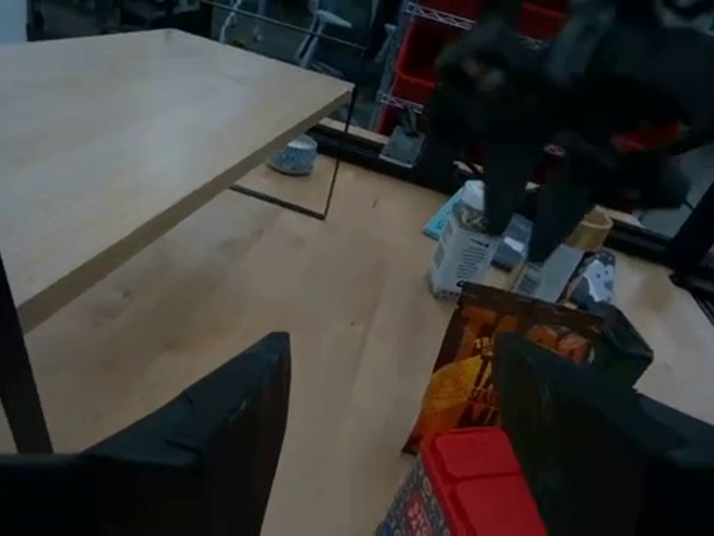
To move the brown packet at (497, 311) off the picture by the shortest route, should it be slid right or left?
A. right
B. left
A
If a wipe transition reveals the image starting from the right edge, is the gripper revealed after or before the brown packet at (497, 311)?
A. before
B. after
B
